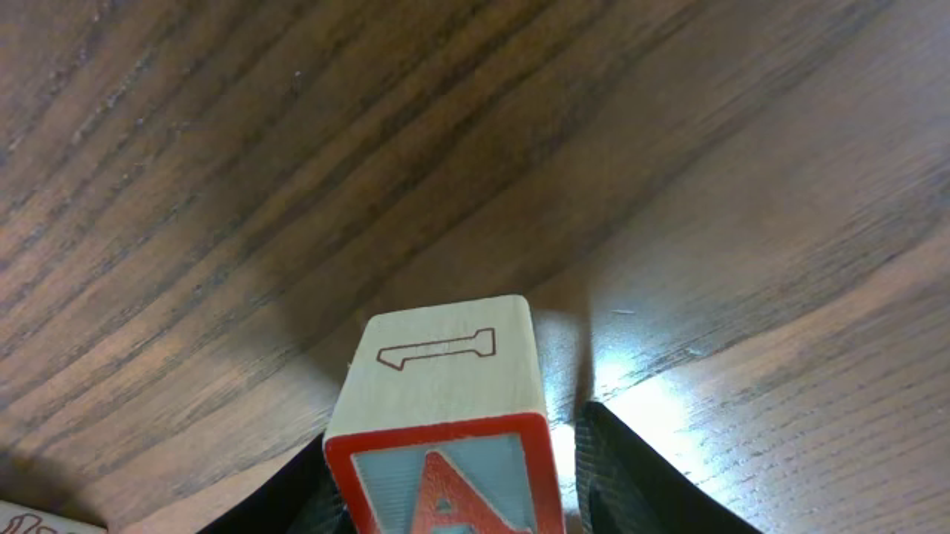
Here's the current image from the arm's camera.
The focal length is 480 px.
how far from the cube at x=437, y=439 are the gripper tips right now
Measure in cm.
3.4 cm
